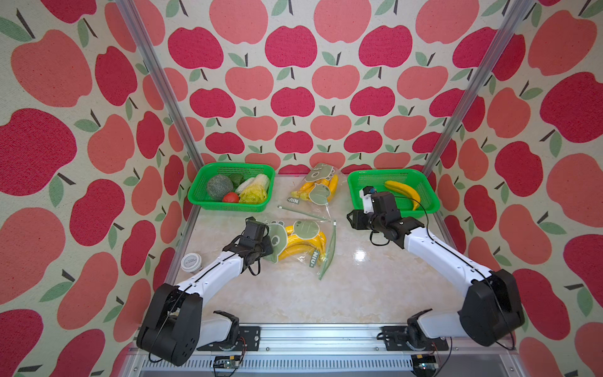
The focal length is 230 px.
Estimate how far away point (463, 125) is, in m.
0.980
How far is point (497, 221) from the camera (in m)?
0.793
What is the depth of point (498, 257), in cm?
79.1
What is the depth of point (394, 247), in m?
0.974
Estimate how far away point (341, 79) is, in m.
0.906
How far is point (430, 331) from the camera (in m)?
0.617
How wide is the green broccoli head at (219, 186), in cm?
11.4
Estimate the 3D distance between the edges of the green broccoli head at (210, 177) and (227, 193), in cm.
10.4
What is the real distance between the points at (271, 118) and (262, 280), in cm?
68.7
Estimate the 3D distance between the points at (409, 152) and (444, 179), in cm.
20.8
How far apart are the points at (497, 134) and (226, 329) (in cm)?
108.0
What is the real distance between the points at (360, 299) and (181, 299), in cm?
62.3
